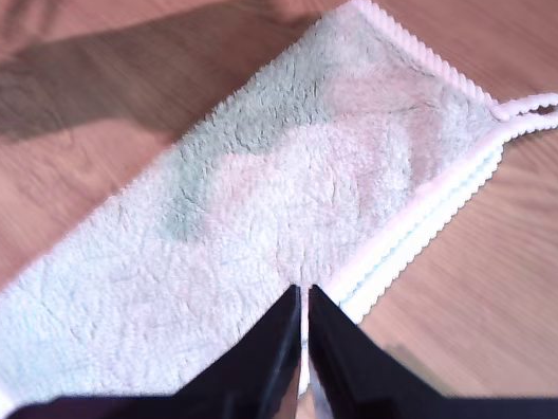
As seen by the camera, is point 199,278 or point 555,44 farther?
point 555,44

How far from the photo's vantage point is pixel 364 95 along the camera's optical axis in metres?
0.27

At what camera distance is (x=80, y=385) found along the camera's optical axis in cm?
22.1

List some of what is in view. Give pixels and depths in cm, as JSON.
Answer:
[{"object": "tea towel", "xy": [270, 218], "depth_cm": 25.1}]

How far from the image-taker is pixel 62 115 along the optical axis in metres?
0.30

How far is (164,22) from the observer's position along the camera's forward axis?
32.7cm

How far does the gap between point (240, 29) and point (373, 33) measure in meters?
0.09

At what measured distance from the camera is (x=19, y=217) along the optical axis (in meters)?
0.27

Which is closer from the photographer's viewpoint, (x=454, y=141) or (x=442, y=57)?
(x=454, y=141)

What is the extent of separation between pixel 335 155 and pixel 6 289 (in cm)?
17.7

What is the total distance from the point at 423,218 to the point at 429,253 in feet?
0.06

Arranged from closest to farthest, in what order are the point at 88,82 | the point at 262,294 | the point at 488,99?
the point at 262,294 → the point at 488,99 → the point at 88,82

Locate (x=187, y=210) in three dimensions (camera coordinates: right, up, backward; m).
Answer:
(-0.049, 0.000, -0.258)

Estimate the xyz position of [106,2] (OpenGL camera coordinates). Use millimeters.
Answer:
(-121, 145, -339)

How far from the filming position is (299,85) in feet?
0.92

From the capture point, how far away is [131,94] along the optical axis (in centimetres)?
30.3

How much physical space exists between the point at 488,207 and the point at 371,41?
119mm

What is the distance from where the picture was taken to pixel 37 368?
0.725ft
